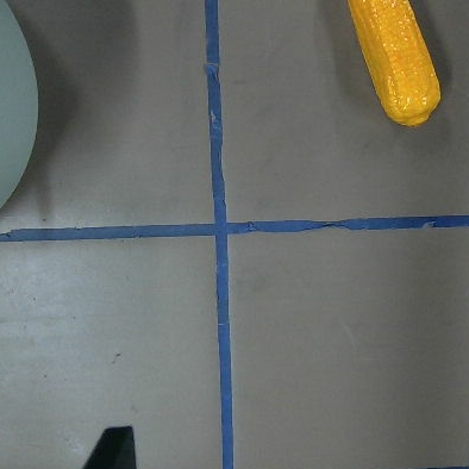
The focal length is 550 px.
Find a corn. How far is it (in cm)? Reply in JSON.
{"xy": [400, 64], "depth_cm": 40.6}
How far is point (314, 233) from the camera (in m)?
0.469
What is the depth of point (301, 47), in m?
0.440
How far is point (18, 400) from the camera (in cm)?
48.6
